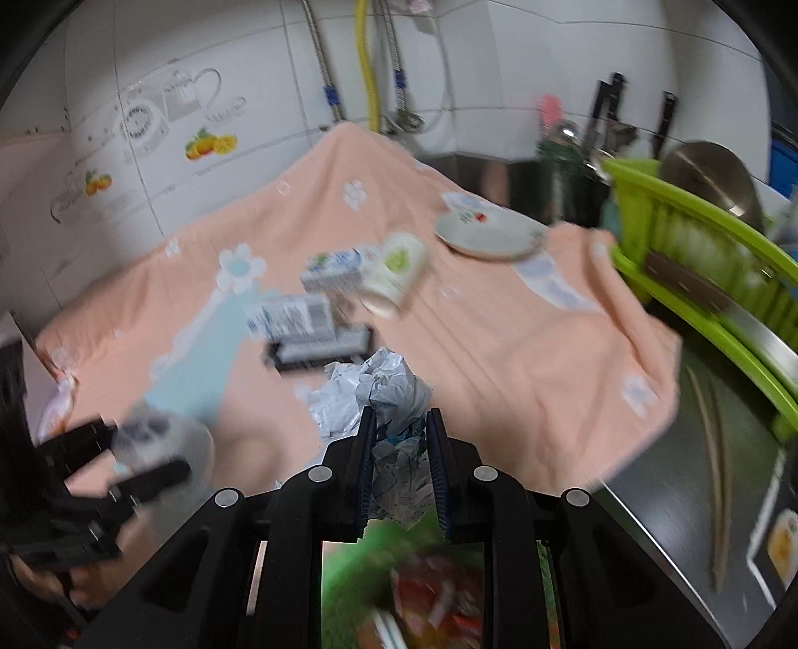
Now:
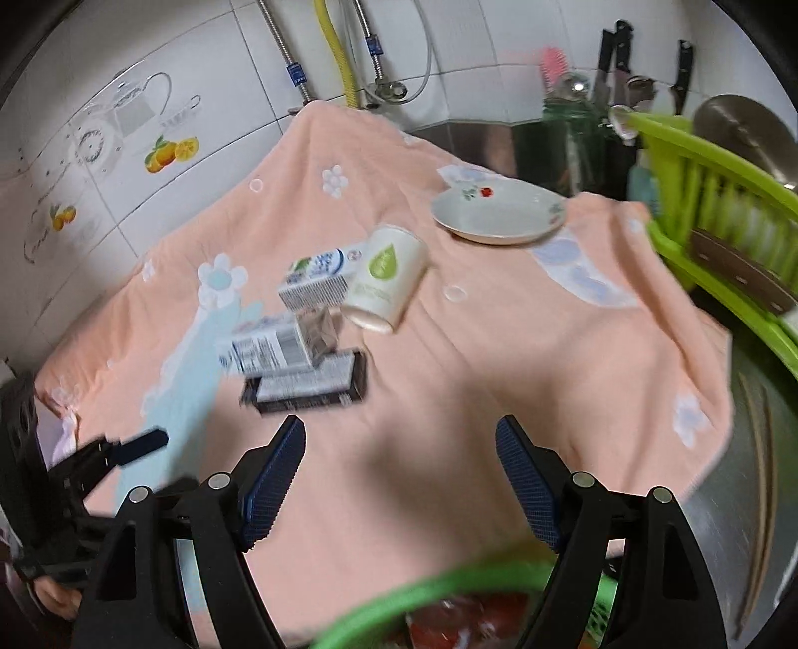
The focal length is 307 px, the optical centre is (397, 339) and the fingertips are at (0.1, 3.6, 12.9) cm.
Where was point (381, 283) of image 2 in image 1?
[395, 275]
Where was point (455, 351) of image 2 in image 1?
[449, 334]
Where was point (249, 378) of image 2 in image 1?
[272, 343]
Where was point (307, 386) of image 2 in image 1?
[327, 350]
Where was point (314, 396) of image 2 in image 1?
[332, 358]
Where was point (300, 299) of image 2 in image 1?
[319, 285]
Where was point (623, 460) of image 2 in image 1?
[580, 420]
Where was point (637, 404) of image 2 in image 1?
[593, 381]
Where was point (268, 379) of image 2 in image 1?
[291, 345]
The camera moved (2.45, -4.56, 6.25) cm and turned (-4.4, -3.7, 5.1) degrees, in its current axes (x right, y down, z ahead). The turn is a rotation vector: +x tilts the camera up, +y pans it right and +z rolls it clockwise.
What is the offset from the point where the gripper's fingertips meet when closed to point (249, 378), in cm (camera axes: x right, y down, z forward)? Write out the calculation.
In image 1: (272, 343)
Lens distortion: small
Corrected for the turn = (272, 343) rotated by (4.4, 3.7, -5.1) degrees = (294, 330)
Parallax in y = 330 - 378 = -48 px
Pixels from centre = 330 - 339 = -9 px
Depth = (focal length * move down - pixels from centre * move ahead) / parallax = (307 * (-4.56) - (-9) * 6.25) / (-48) = (-1399.92 - (-56.25)) / (-48) = -1343.67 / (-48) = 28.0 cm
Right of the camera ~ -14.9 cm
Down from the camera ~ 3.9 cm
From the fingertips = (right, down, depth) - fingertips = (-14.9, 3.9, 28.0) - (0.1, 3.6, 12.9) = (-15.0, 0.3, 15.1) cm
Between the fingers? no
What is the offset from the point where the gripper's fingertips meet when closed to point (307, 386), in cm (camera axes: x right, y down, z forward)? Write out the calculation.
In image 1: (327, 350)
Lens distortion: small
Corrected for the turn = (327, 350) rotated by (4.4, 3.7, -5.1) degrees = (348, 332)
Parallax in y = 332 - 386 = -54 px
Pixels from centre = 332 - 339 = -7 px
Depth = (focal length * move down - pixels from centre * move ahead) / parallax = (307 * (-4.56) - (-7) * 6.25) / (-54) = (-1399.92 - (-43.75)) / (-54) = -1356.17 / (-54) = 25.1 cm
Right of the camera ~ -7.7 cm
Down from the camera ~ 4.0 cm
From the fingertips = (right, down, depth) - fingertips = (-7.7, 4.0, 25.1) - (0.1, 3.6, 12.9) = (-7.8, 0.4, 12.2) cm
Between the fingers? no
